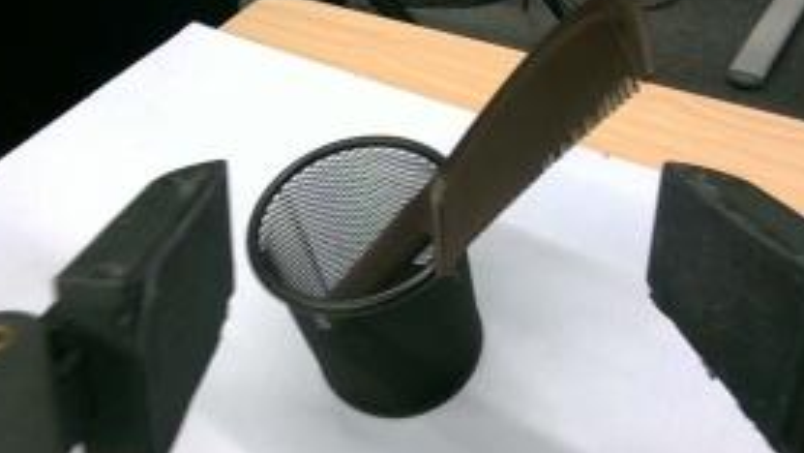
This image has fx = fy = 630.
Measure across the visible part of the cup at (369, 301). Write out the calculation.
True size ≈ 12.7 cm
Edge pixels: (329, 146), (400, 416)
Size in the image = √((400 - 329)² + (416 - 146)²) = 279 px
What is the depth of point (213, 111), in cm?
48.2
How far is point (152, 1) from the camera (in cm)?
137.3
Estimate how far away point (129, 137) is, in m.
0.477
